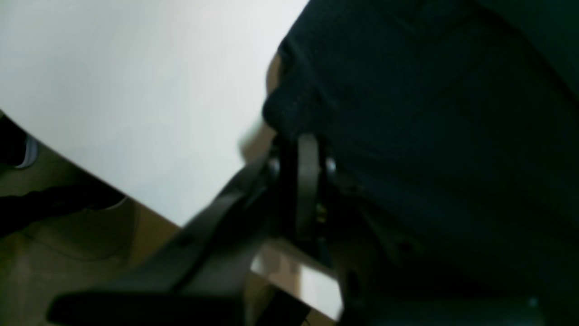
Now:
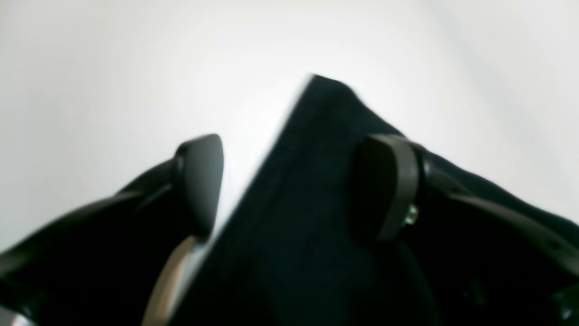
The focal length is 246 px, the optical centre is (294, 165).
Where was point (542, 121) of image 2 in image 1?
out of view
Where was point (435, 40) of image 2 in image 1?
out of view
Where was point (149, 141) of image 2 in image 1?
out of view
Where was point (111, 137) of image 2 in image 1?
out of view
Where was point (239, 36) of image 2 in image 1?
out of view
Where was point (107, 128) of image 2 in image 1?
out of view
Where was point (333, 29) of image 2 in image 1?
out of view
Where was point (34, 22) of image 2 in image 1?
out of view
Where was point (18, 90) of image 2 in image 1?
out of view
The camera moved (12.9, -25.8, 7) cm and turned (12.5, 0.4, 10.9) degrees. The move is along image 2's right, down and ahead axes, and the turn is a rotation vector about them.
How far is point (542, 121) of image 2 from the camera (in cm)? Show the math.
Same point in image 1: out of view, so can't triangulate
Depth by eye ~ 14.6 cm
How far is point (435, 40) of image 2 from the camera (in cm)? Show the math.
Same point in image 1: out of view, so can't triangulate
Depth by eye ~ 15.5 cm
